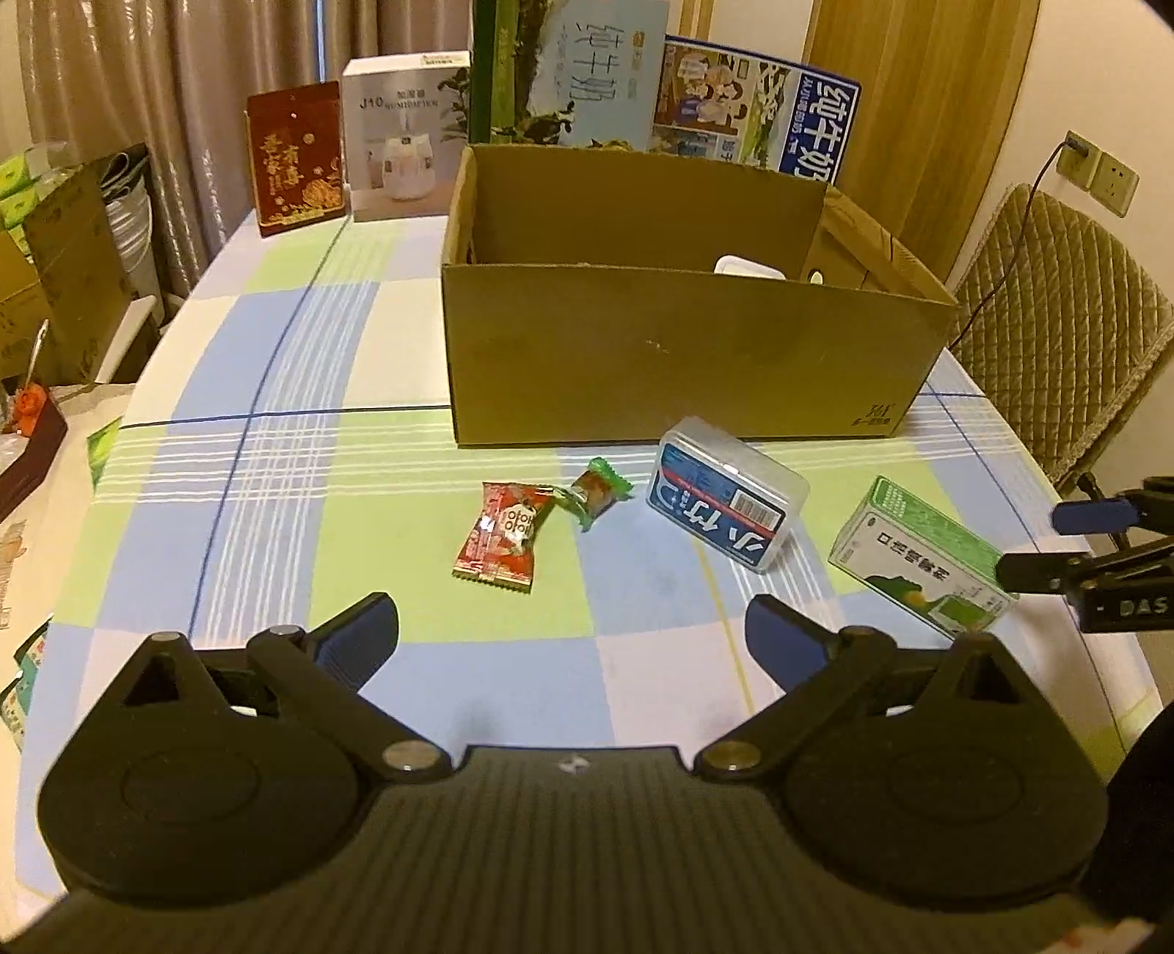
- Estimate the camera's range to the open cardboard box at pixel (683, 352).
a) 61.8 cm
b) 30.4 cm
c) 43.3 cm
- b)
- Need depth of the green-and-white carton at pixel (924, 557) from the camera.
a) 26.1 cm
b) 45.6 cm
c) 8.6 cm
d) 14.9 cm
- a)
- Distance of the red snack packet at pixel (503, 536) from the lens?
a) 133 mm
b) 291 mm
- b)
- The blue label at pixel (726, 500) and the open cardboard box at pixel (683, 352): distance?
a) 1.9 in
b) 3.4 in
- b)
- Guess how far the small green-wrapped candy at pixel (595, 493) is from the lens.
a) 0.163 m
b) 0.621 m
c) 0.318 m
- c)
